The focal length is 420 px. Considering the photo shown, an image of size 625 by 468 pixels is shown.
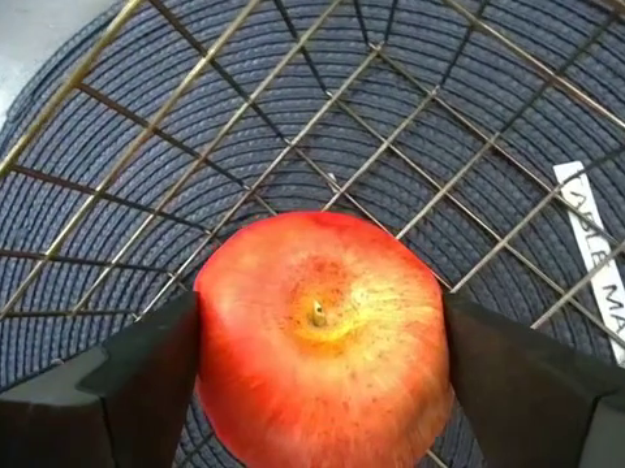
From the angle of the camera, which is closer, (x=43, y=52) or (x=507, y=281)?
(x=507, y=281)

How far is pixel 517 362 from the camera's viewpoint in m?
0.08

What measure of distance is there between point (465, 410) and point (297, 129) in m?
0.12

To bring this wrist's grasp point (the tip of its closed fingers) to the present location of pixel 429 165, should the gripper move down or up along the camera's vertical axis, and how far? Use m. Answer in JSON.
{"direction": "up", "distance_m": 0.046}

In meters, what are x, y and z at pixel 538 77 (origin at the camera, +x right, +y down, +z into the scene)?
(0.080, -0.056, 0.157)

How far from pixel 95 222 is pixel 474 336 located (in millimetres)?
166

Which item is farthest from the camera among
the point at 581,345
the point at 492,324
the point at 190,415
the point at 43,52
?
the point at 43,52

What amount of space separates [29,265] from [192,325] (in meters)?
0.15

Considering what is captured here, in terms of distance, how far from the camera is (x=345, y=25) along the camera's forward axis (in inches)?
6.61

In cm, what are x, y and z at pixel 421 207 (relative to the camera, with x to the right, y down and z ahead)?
(4.0, -1.0, 16.2)

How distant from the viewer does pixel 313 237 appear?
104 millimetres

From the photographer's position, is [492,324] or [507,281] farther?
[507,281]

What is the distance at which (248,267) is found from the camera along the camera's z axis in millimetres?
99

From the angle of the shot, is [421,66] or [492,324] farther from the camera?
[421,66]

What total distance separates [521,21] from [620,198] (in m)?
0.07

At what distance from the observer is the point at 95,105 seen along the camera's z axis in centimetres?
18.6

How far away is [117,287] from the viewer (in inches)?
7.19

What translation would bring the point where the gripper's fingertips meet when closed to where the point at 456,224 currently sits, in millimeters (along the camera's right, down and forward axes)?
(50, -24, 50)

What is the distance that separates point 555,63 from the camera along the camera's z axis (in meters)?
0.16

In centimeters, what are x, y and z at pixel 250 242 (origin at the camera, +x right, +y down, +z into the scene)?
(-1.5, 0.2, 10.3)

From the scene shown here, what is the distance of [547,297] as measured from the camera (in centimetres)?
15.3

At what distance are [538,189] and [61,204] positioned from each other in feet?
0.66

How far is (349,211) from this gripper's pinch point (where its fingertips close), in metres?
0.07

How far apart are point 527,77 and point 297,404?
141 millimetres

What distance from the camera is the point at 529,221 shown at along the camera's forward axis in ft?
0.51

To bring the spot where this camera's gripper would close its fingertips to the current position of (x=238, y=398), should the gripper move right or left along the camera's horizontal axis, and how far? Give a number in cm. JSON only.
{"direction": "left", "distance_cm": 1.8}

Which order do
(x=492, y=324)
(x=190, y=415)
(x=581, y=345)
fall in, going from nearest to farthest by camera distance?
1. (x=492, y=324)
2. (x=581, y=345)
3. (x=190, y=415)
